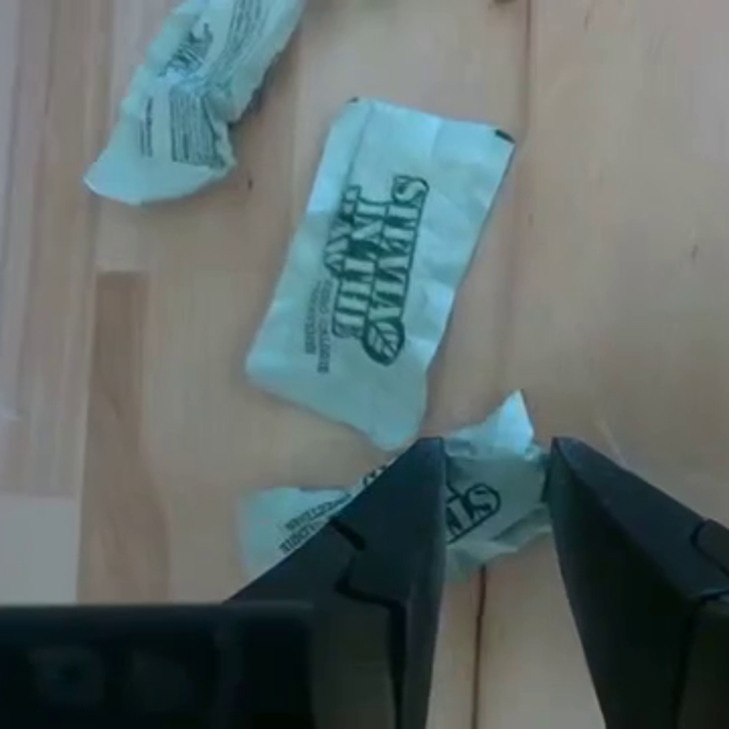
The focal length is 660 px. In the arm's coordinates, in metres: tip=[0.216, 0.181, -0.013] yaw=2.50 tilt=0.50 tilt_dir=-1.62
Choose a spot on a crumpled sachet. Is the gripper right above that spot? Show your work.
Crumpled sachet: at (493, 482)
Where the gripper would land: (514, 472)
Error right in the image ≈ -0.003 m
Error up in the image ≈ -0.001 m
Image right, in the arm's axes = (cos(yaw), sin(yaw)) = (cos(2.50), sin(2.50)) = (-0.801, 0.598)
Image up, in the arm's axes = (-sin(yaw), cos(yaw)) = (-0.598, -0.801)
Move = error right * image right + error up * image up = -0.003 * (-0.801, 0.598) + (-0.001) * (-0.598, -0.801) = (0.003, -0.001) m
Goal = tip + move = (0.216, 0.181) + (0.003, -0.001) = (0.219, 0.180) m
Distance to move = sqrt(0.003^2 + (-0.001)^2) = 0.003 m
Lined up (within 0.02 m)? 0.003 < 0.02, so yes
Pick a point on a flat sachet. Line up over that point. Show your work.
Flat sachet: at (379, 274)
Where the gripper would land: (514, 472)
Error right in the image ≈ -0.024 m
Error up in the image ≈ 0.034 m
Image right, in the arm's axes = (cos(yaw), sin(yaw)) = (cos(2.50), sin(2.50)) = (-0.801, 0.598)
Image up, in the arm's axes = (-sin(yaw), cos(yaw)) = (-0.598, -0.801)
Move = error right * image right + error up * image up = -0.024 * (-0.801, 0.598) + 0.034 * (-0.598, -0.801) = (-0.001, -0.042) m
Goal = tip + move = (0.216, 0.181) + (-0.001, -0.042) = (0.215, 0.139) m
Distance to move = sqrt((-0.001)^2 + (-0.042)^2) = 0.042 m
Lined up before the move (within 0.02 m)? 0.042 >= 0.02, so no
